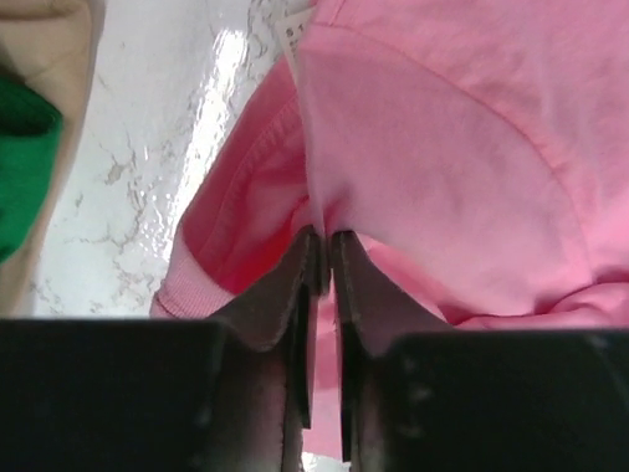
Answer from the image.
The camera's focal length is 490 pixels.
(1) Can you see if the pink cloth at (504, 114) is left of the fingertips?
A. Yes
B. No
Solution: B
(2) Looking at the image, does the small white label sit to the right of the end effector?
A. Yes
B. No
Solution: B
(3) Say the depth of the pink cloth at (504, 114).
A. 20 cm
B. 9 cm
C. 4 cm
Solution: A
